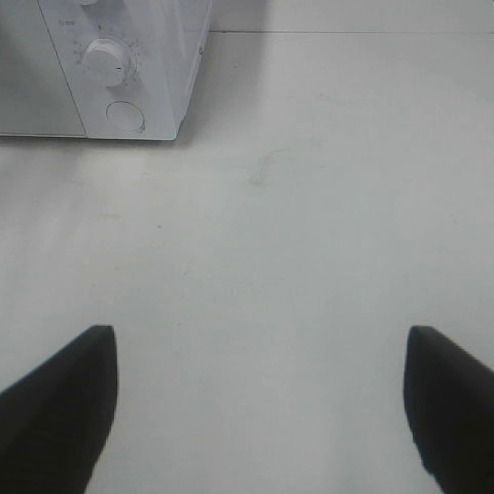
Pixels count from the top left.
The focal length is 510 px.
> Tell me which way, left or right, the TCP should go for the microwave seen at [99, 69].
left
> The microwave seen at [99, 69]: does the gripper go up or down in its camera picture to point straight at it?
up
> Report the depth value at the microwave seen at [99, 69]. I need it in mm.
444
